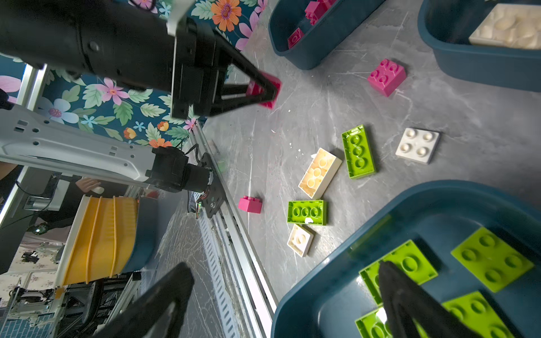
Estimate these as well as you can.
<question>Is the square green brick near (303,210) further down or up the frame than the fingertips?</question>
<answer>Up</answer>
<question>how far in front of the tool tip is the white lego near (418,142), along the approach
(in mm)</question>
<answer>130</answer>
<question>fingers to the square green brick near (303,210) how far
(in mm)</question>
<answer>192</answer>
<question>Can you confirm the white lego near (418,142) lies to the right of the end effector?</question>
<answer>Yes</answer>
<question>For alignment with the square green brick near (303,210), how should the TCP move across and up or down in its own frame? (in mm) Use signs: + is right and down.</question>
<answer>(35, 99)</answer>
